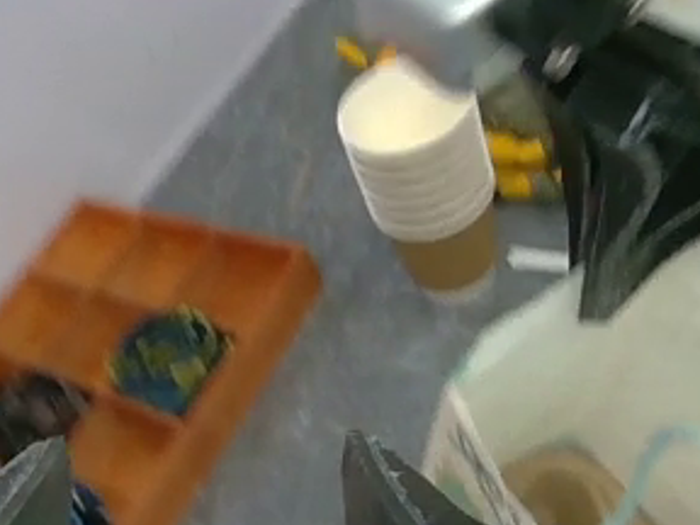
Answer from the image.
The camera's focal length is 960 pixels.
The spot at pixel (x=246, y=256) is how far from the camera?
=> 79.4 centimeters
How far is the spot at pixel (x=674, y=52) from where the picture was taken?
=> 22.8 centimeters
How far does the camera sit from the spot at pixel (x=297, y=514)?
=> 65.0 centimeters
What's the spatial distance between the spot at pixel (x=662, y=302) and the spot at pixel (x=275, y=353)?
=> 41.9 centimeters
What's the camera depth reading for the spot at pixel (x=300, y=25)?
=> 103.2 centimeters
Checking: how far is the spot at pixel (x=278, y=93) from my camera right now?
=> 96.8 centimeters
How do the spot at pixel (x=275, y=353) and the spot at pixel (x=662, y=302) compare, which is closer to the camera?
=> The spot at pixel (x=662, y=302)
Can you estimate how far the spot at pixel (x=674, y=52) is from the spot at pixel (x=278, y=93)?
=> 76.4 centimeters
